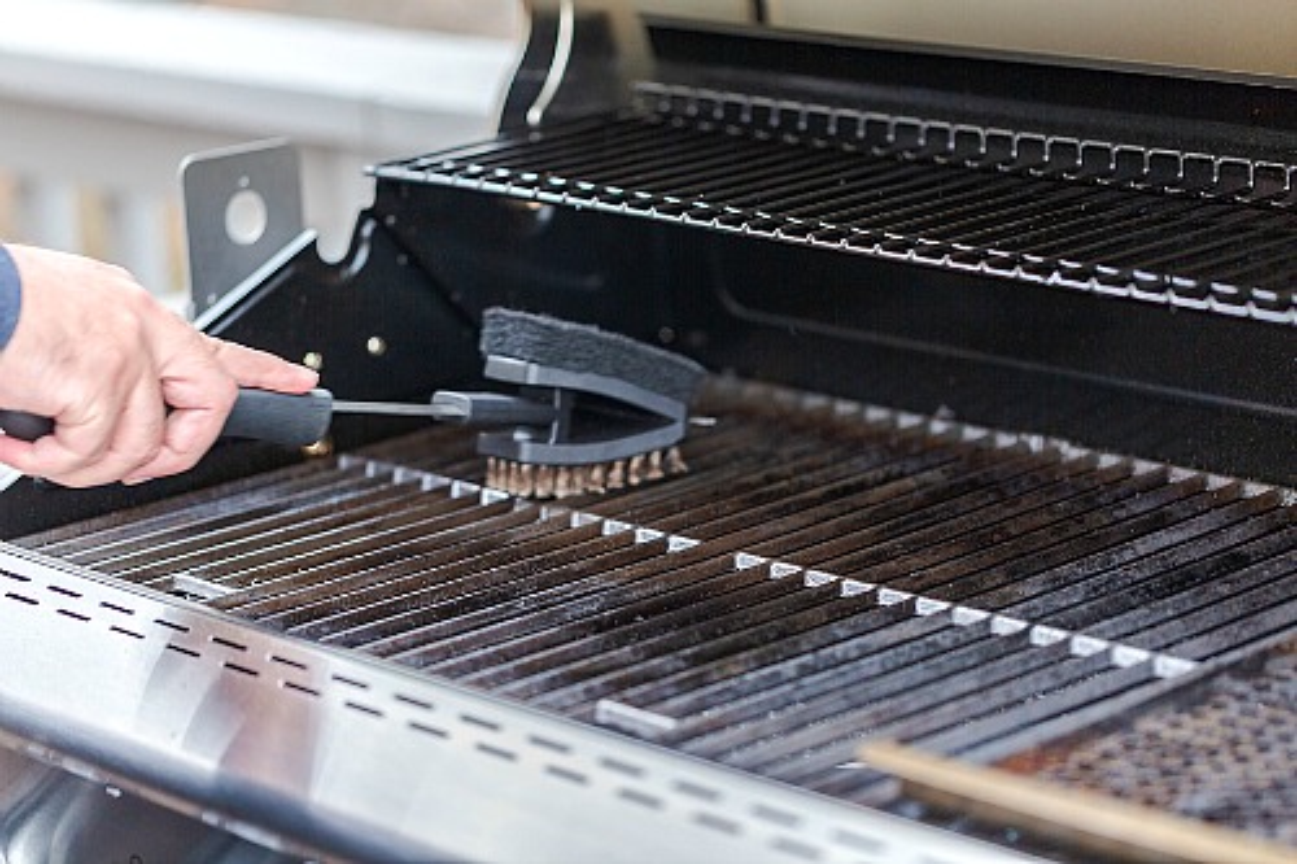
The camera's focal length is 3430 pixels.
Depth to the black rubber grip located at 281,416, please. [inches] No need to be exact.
59 inches

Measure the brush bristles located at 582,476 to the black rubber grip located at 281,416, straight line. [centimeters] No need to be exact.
20 centimeters

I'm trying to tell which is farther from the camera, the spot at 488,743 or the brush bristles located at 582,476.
the brush bristles located at 582,476

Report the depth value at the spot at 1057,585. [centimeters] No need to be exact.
149 centimeters

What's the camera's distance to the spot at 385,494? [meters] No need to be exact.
1.63 meters

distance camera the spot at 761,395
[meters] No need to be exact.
1.78 meters

